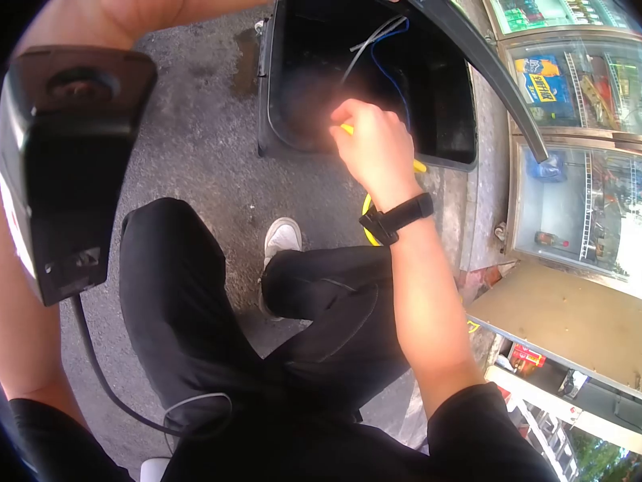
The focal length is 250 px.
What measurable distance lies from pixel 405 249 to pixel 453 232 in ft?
3.130

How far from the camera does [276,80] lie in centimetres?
28.0

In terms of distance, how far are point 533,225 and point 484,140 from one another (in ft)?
2.201

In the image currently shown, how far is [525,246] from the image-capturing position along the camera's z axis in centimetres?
111.4

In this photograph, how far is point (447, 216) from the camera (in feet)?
3.279

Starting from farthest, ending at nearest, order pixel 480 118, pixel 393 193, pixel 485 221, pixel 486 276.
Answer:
pixel 486 276, pixel 485 221, pixel 480 118, pixel 393 193

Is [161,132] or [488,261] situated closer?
[161,132]

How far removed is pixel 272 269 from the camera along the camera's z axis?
1.847ft

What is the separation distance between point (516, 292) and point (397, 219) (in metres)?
1.471

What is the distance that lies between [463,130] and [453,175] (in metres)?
0.458

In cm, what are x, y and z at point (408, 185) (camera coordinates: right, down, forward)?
(8.5, -5.4, 22.5)

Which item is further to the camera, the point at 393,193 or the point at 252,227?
the point at 252,227

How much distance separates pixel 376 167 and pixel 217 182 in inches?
19.30

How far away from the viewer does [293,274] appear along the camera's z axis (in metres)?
0.519

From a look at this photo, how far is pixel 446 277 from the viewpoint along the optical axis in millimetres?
233

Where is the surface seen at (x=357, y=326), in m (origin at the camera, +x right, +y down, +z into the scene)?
(0.052, 0.123, 0.337)

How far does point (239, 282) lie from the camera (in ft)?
2.136

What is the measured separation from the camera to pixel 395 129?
229 millimetres

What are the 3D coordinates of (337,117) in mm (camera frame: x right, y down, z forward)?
(20, -155, 281)

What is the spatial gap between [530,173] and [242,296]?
152.8cm

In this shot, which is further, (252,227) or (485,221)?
(485,221)

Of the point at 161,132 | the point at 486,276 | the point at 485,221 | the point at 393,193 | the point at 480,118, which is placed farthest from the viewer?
the point at 486,276

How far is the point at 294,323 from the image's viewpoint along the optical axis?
2.456 feet
